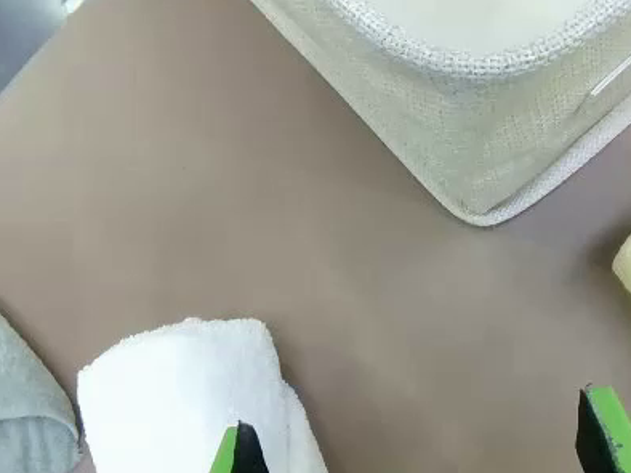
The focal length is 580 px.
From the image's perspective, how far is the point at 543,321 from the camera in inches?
8.99

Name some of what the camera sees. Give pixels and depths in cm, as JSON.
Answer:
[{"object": "rolled white towel", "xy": [188, 396], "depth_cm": 19.5}, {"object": "table", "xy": [165, 198], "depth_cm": 28.9}]

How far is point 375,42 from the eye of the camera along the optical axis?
0.116 m

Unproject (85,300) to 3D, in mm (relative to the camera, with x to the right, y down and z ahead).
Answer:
(-124, 34, 296)

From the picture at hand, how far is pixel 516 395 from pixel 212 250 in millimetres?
155

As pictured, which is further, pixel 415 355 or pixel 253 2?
pixel 253 2

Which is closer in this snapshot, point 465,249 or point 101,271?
point 465,249

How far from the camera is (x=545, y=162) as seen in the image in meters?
0.209

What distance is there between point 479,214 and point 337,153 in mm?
72

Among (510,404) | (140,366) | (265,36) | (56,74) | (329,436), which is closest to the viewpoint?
(140,366)

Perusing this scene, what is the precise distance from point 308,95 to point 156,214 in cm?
9.7

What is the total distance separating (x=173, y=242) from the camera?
284 mm

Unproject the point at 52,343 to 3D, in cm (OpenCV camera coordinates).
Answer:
(-14.8, 5.9, 29.9)

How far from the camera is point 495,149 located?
0.161 m

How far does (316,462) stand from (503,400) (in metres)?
0.083

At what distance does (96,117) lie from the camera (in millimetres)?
311

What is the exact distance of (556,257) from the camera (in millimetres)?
230

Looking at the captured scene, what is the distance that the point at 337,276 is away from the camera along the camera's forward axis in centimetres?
25.7
